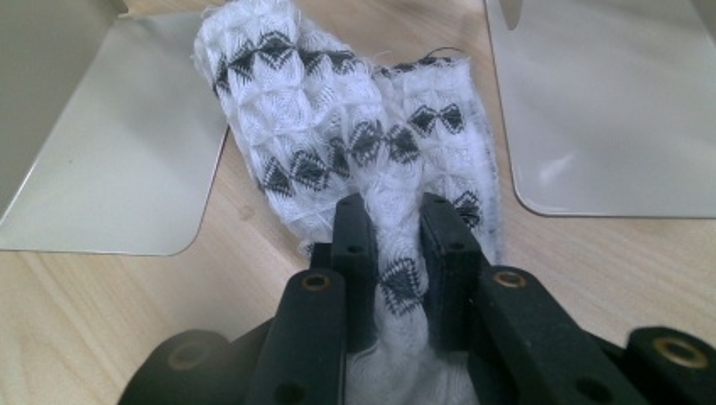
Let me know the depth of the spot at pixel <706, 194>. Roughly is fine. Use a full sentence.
Seen from the camera, the spot at pixel <706, 194> lies at a depth of 5 inches.
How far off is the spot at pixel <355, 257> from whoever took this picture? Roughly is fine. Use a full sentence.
The camera's distance to the spot at pixel <355, 257> comes out to 3 inches.
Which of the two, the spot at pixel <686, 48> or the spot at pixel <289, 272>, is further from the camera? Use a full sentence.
As for the spot at pixel <686, 48> and the spot at pixel <289, 272>, the farther away is the spot at pixel <686, 48>.
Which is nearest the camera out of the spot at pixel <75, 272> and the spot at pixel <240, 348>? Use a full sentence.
Between the spot at pixel <75, 272> and the spot at pixel <240, 348>, the one more in the foreground is the spot at pixel <240, 348>.
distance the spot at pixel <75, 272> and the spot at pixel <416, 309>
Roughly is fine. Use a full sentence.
The estimated distance from the spot at pixel <416, 309> to the spot at pixel <75, 272> is 5 inches.
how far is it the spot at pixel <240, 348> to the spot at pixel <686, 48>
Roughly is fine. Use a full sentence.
distance from the spot at pixel <240, 348> to the spot at pixel <686, 48> is roughly 8 inches
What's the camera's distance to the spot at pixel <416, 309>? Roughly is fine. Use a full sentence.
The distance between the lens and the spot at pixel <416, 309> is 3 inches.
